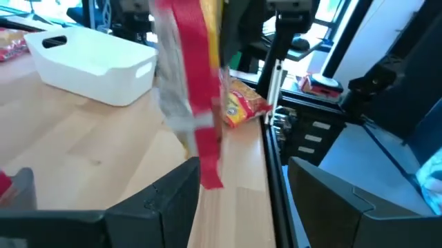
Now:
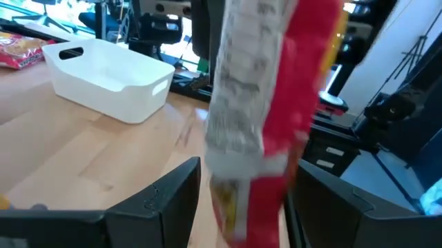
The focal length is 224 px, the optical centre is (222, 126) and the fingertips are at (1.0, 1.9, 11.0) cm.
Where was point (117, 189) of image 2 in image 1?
[106, 164]
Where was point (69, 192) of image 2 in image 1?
[60, 167]
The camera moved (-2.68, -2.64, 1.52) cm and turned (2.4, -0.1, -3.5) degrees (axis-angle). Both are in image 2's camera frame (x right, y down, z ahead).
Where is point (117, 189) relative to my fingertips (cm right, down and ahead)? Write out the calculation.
Same point in image 1: (106, 164)
Lens distortion: small
Without the rotation = (106, 164) rotated by (-2.4, 0.1, 3.5) degrees = (103, 166)
Disparity in y = 166 - 189 = -23 px
Pixels from centre = 166 - 126 = 40 px
Depth = (focal length * move down - pixels from centre * move ahead) / disparity = (224 * (-2.64) - 40 * 1.52) / (-23) = (-591.36 - 60.8) / (-23) = -652.16 / (-23) = 28.4 cm
Right of the camera: about -13.4 cm
Down from the camera: about 8.1 cm
From the fingertips = (right, down, depth) - fingertips = (-13.4, 8.1, 28.4) - (1.0, 1.9, 11.0) = (-14.4, 6.2, 17.4) cm
Would the fingertips close on that exact spot? no
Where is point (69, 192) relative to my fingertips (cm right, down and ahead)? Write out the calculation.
Same point in image 1: (60, 167)
Lens distortion: small
Without the rotation = (60, 167) rotated by (-2.4, 0.1, 3.5) degrees = (57, 167)
Disparity in y = 167 - 192 = -25 px
Pixels from centre = 167 - 126 = 41 px
Depth = (focal length * move down - pixels from centre * move ahead) / disparity = (224 * (-2.64) - 41 * 1.52) / (-25) = (-591.36 - 62.32) / (-25) = -653.68 / (-25) = 26.1 cm
Right of the camera: about -18.1 cm
Down from the camera: about 7.8 cm
From the fingertips = (right, down, depth) - fingertips = (-18.1, 7.8, 26.1) - (1.0, 1.9, 11.0) = (-19.1, 5.9, 15.1) cm
Would the fingertips close on that exact spot? no
